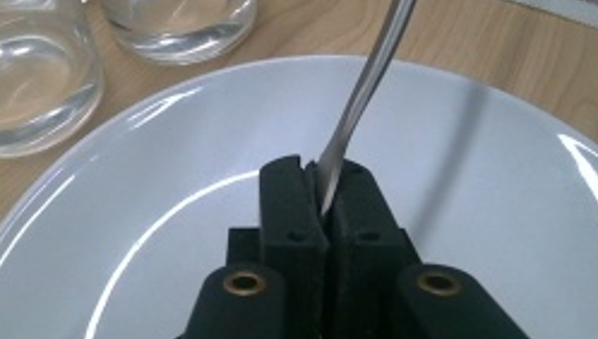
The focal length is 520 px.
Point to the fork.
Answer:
(373, 63)

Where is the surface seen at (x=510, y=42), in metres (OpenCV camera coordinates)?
(0.086, -0.052, 0.219)

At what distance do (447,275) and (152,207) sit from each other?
0.347 feet

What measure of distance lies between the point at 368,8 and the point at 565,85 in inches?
3.29

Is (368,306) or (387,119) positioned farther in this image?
(387,119)

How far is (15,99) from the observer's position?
0.161 metres

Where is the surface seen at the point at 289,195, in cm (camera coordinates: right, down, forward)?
(-0.2, 0.5, 9.5)

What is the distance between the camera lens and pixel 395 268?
8.0 centimetres

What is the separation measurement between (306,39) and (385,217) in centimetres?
14.4

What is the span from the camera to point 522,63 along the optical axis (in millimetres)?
213

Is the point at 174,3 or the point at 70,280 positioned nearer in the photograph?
the point at 70,280

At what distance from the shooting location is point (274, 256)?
0.080 meters

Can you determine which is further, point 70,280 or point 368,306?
point 70,280

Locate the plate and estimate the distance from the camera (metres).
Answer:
(589, 244), 0.154 metres

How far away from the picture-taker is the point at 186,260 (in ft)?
0.499

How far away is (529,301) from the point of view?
0.153 meters

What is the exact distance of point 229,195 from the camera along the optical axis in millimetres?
164

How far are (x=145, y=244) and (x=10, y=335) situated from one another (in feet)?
0.141

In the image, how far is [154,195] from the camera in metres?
0.159
